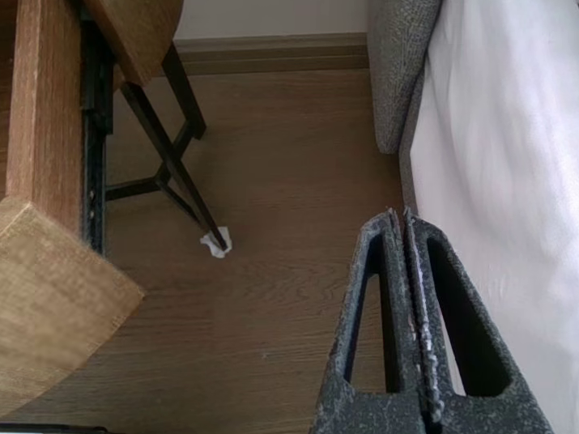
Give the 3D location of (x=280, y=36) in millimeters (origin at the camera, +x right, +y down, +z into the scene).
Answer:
(-14, -337, 1003)

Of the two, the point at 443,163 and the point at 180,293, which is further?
the point at 180,293

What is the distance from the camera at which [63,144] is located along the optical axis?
330 mm

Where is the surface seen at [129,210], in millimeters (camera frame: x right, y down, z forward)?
(-262, -9, 904)

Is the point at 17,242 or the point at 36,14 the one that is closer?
the point at 17,242

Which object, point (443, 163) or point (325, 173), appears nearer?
point (443, 163)

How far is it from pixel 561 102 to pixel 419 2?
0.249m

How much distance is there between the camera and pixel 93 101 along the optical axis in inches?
14.71

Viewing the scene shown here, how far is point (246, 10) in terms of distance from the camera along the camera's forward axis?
94.4 cm

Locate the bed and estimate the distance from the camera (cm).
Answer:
(539, 195), 27.1 cm

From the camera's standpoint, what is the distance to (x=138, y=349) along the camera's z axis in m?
0.800

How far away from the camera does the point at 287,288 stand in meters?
0.821

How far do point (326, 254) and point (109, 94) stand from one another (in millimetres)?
505

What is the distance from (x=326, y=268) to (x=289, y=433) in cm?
25.4

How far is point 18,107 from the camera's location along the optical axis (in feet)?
1.024

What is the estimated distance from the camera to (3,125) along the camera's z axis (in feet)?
1.272

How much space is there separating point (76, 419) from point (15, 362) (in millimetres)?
568

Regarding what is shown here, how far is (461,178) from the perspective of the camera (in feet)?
1.311
